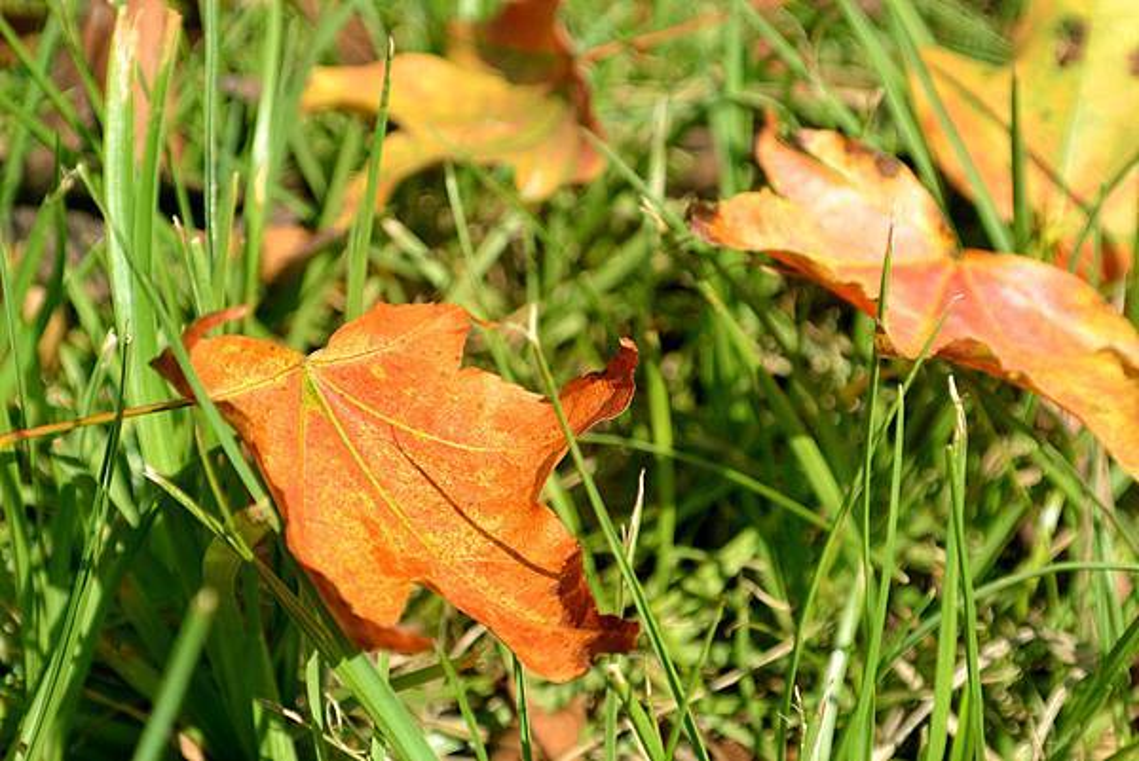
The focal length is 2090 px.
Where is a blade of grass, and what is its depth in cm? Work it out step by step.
Location: (367, 202)
Opposite edges: (350, 317), (392, 38)
Span in pixels = √((392 − 350)² + (317 − 38)²) = 282 px
Physical span ≈ 5.2 cm
Depth = focal length × physical span ÷ span in pixels = 2090 × 5.2 ÷ 282 = 38.5 cm
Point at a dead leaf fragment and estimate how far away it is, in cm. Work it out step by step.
Location: (418, 479)
Opposite edges: (205, 319), (634, 638)
Span in pixels = √((634 − 205)² + (638 − 319)²) = 535 px
Physical span ≈ 9.0 cm
Depth = focal length × physical span ÷ span in pixels = 2090 × 9.0 ÷ 535 = 35.2 cm
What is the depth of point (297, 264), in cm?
50.7
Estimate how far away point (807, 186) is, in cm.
43.2
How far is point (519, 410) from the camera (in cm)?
36.4
